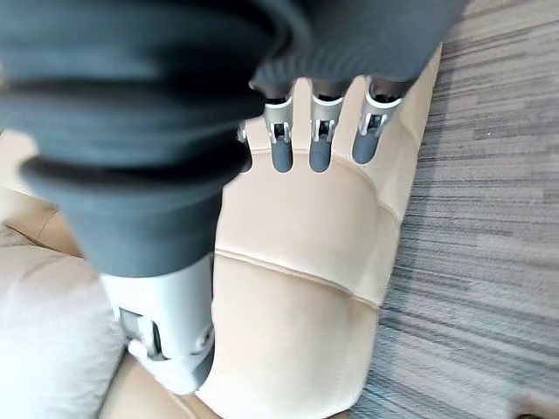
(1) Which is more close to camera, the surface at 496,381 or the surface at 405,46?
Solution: That's the surface at 405,46.
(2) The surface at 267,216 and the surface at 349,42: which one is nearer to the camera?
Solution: Should be the surface at 349,42.
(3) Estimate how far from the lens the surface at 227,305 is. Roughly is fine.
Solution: Somewhere near 45 cm.
